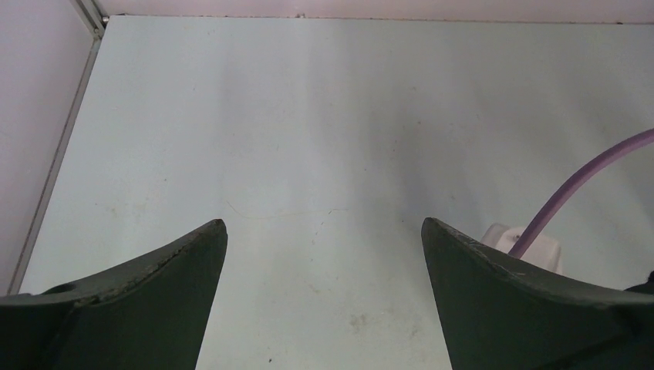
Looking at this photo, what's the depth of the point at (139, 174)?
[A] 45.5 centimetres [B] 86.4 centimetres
A
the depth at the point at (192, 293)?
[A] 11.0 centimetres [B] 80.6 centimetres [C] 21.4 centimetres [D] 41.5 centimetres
A
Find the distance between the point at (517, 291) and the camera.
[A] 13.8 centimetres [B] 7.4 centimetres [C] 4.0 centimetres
B
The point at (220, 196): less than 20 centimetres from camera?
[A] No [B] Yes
A
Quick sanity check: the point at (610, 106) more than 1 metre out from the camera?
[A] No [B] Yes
A
